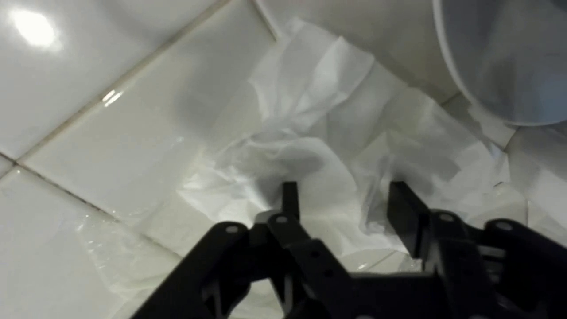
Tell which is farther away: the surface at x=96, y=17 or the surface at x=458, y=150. surface at x=458, y=150
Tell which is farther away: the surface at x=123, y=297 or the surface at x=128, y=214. surface at x=123, y=297
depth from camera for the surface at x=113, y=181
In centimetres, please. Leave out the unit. 14.9
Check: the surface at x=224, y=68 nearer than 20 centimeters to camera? Yes
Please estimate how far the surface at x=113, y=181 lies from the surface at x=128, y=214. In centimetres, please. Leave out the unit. 2.2
